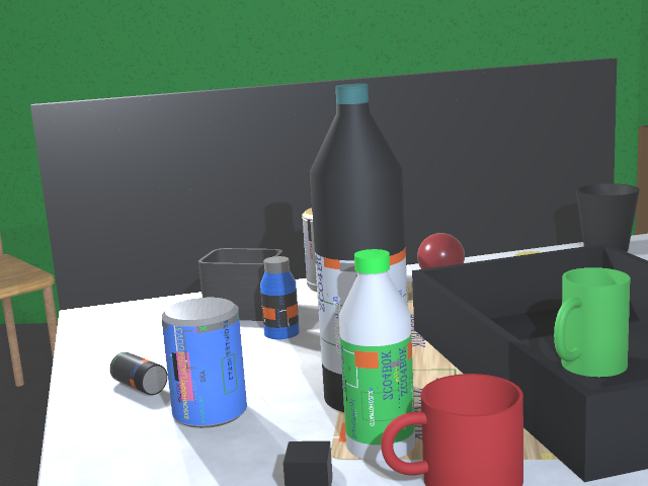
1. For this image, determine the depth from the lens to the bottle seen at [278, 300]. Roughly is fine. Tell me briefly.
1.05 m from the camera.
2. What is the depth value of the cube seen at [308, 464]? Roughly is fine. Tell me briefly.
Around 0.70 m.
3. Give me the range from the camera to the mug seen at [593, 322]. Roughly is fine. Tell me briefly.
Approximately 0.88 m.
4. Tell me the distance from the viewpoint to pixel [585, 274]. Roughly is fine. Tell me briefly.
Somewhere near 0.93 m.
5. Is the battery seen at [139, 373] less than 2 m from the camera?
yes
